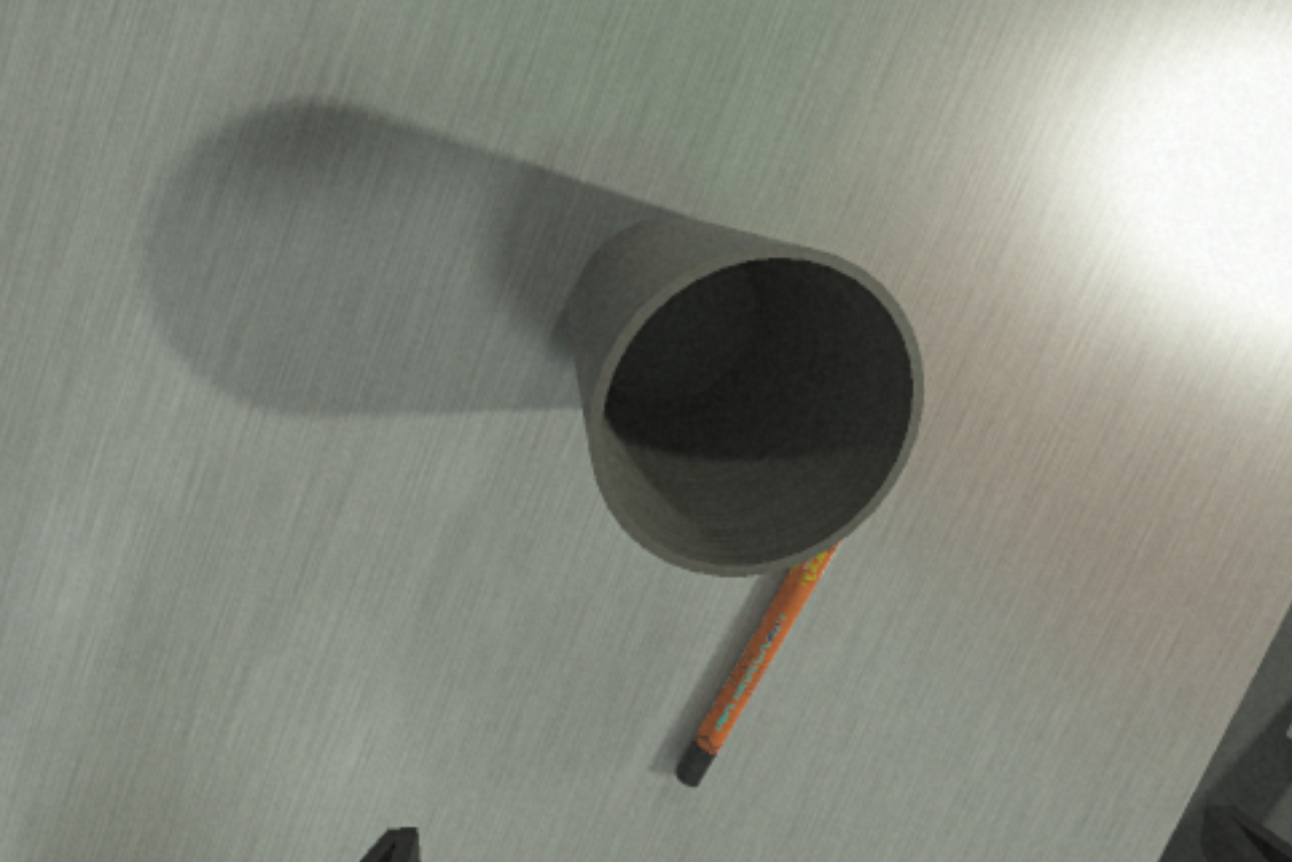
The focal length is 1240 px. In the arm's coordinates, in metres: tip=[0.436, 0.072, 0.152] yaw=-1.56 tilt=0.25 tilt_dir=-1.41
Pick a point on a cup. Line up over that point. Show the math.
Cup: at (740, 393)
Going straight down, the gripper lands at: (516, 309)
Gap right in the image ~ 0.062 m
Gap up in the image ~ -0.029 m
Image right, in the arm's axes = (cos(yaw), sin(yaw)) = (cos(-1.56), sin(-1.56)) = (0.011, -1.000)
Image up, in the arm's axes = (-sin(yaw), cos(yaw)) = (1.000, 0.011)
Move = gap right * image right + gap up * image up = 0.062 * (0.011, -1.000) + (-0.029) * (1.000, 0.011) = (-0.028, -0.062) m
Goal = tip + move = (0.436, 0.072) + (-0.028, -0.062) = (0.408, 0.010) m
Length of the move = sqrt((-0.028)**2 + (-0.062)**2) = 0.068 m
Lined up before moving (within 0.02 m)? 0.068 >= 0.02, so no
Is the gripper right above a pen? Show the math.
Pen: at (750, 667)
Going straight down, the gripper lands at: (516, 309)
Gap right in the image ~ 0.068 m
Gap up in the image ~ -0.127 m
Image right, in the arm's axes = (cos(yaw), sin(yaw)) = (cos(-1.56), sin(-1.56)) = (0.011, -1.000)
Image up, in the arm's axes = (-sin(yaw), cos(yaw)) = (1.000, 0.011)
Move = gap right * image right + gap up * image up = 0.068 * (0.011, -1.000) + (-0.127) * (1.000, 0.011) = (-0.126, -0.069) m
Goal = tip + move = (0.436, 0.072) + (-0.126, -0.069) = (0.310, 0.003) m
Length of the move = sqrt((-0.126)**2 + (-0.069)**2) = 0.144 m
Lined up (within 0.02 m)? 0.144 >= 0.02, so no
